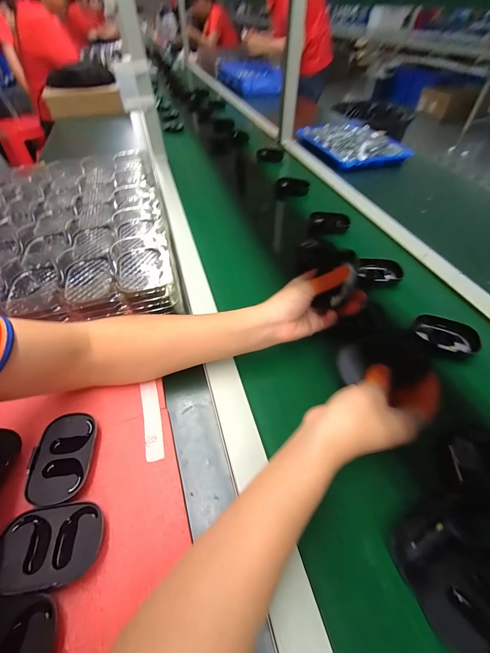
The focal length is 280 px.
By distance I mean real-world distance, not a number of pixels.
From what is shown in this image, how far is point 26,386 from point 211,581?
0.247 meters

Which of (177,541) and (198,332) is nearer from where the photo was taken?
(177,541)

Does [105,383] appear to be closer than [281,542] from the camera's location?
No

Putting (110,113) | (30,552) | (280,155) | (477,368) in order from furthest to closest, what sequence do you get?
(110,113) > (280,155) > (477,368) > (30,552)

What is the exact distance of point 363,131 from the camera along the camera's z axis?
87.3cm

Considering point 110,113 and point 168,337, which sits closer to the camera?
point 168,337

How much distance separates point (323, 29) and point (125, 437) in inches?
84.59

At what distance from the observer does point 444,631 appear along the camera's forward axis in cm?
21.0

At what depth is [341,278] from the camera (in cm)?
34.1

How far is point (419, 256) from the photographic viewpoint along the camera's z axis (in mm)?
547

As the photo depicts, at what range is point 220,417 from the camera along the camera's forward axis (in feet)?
1.100

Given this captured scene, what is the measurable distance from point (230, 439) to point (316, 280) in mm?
220

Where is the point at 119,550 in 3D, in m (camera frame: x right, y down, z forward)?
(-0.114, 0.203, 0.250)

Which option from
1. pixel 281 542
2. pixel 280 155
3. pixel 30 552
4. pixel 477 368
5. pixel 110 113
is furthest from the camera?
pixel 110 113

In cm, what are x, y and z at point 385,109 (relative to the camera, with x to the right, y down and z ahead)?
(95.2, -146.8, 186.1)

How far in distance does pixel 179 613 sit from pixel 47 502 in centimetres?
16.4

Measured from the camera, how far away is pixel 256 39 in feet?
4.972

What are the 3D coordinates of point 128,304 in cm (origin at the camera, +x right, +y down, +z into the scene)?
(-16.3, -3.0, 38.5)

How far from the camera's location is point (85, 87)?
1.117 meters

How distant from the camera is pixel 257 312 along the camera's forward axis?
0.348 metres

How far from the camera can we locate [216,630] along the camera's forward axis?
0.173m

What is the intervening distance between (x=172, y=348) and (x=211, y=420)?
0.327ft

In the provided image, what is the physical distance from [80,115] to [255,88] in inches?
33.10
